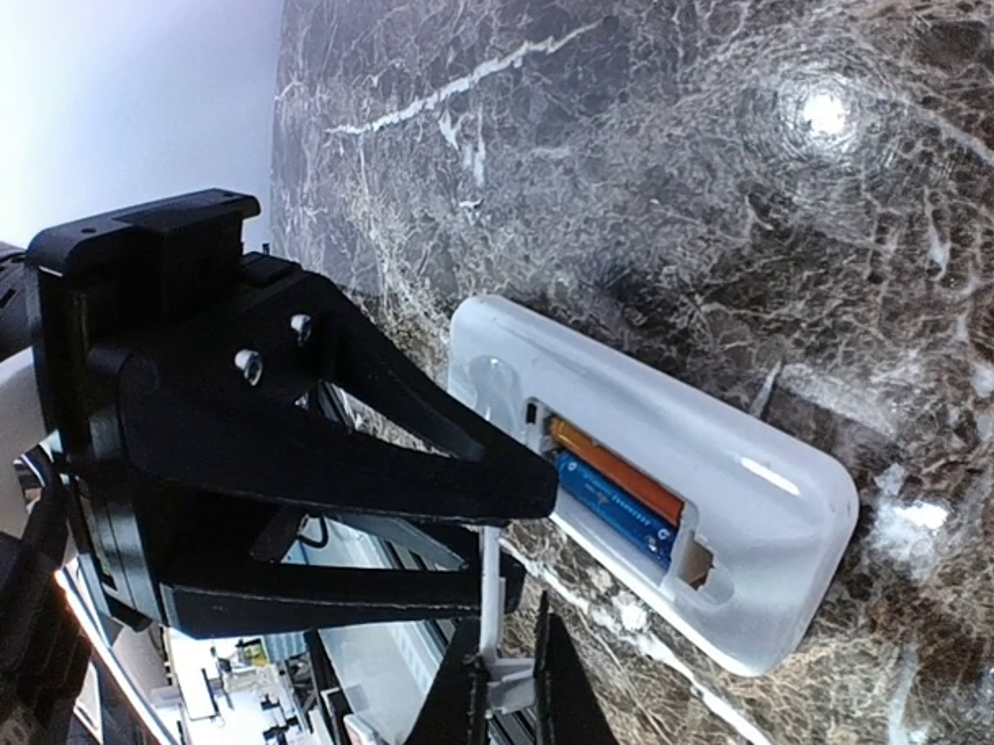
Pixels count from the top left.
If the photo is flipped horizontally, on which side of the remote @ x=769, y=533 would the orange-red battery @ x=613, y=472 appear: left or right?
right
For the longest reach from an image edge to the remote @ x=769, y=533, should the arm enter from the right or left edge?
left
